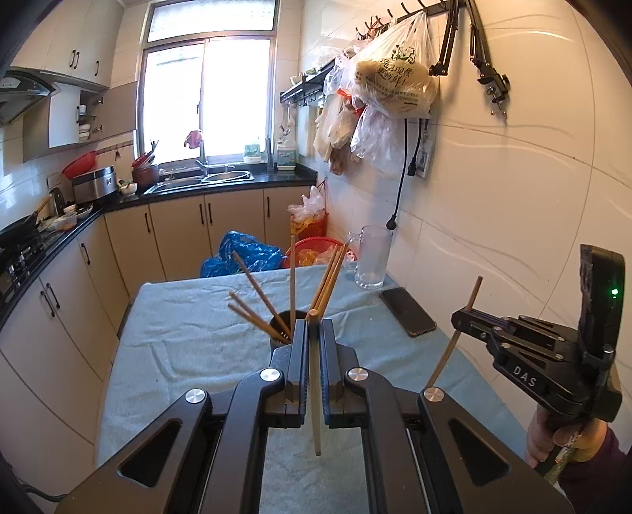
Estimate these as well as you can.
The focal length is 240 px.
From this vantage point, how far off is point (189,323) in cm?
around 46.9 cm
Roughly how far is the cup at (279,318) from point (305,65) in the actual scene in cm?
around 186.9 cm
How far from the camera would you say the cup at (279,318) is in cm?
around 37.0 cm
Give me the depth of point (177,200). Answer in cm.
around 126.7 cm
